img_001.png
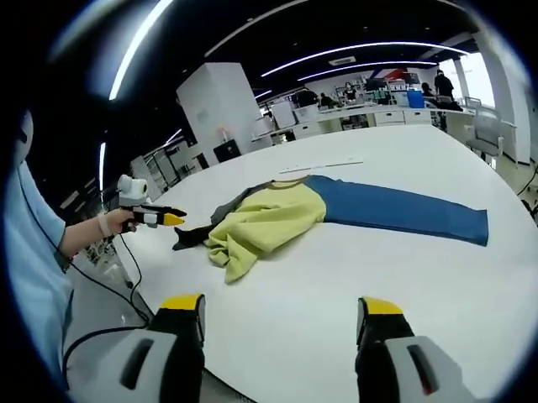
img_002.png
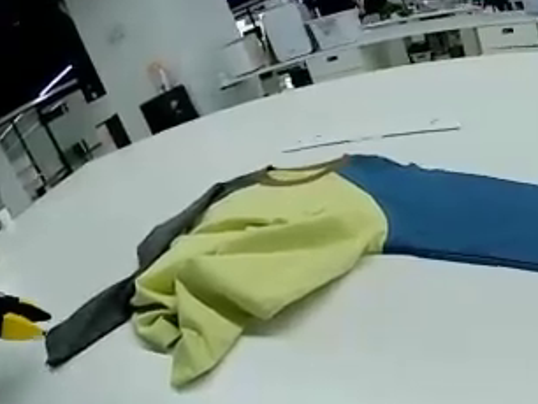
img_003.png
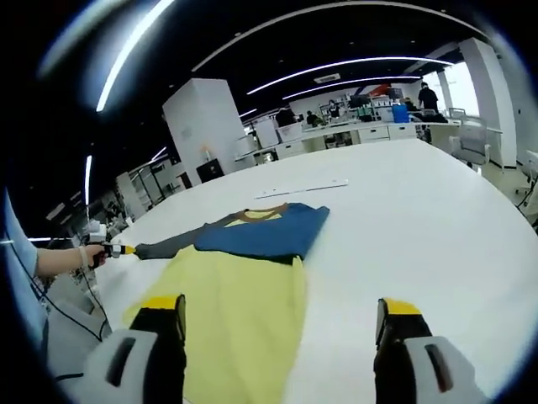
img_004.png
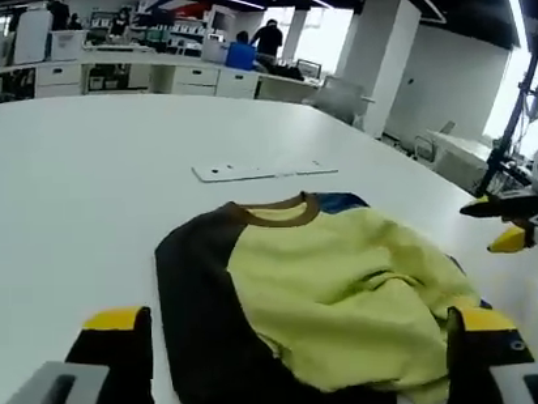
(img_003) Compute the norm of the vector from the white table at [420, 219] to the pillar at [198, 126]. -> Just about 311.2 cm.
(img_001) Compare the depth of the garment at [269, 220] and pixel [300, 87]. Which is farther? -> Pixel [300, 87] is the farther one.
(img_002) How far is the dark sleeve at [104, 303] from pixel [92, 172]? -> Around 113.4 cm, point to point.
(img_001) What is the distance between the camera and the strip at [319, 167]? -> The depth is 54.2 cm.
